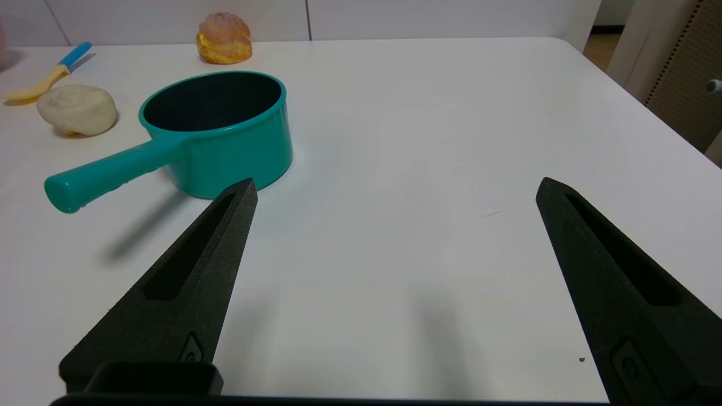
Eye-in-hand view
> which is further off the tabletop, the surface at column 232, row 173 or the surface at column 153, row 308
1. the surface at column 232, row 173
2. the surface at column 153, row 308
2.
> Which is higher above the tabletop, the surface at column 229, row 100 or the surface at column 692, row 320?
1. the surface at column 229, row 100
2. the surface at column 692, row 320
2.
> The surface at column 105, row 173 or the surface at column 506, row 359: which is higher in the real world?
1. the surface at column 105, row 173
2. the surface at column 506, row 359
1.
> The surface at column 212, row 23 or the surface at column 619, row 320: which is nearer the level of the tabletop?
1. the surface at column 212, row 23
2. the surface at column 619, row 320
1.
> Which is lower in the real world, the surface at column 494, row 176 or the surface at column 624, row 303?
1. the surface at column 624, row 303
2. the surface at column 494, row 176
2.
